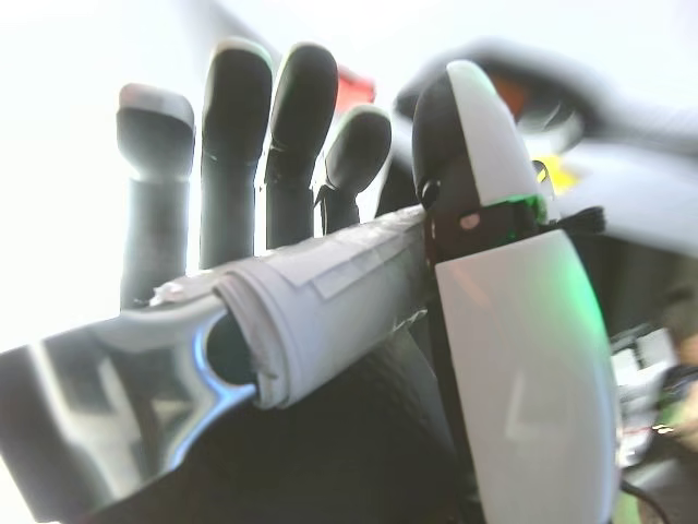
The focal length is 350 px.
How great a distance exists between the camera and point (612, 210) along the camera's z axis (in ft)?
1.489

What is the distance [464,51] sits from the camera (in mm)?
235

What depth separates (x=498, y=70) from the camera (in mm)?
241
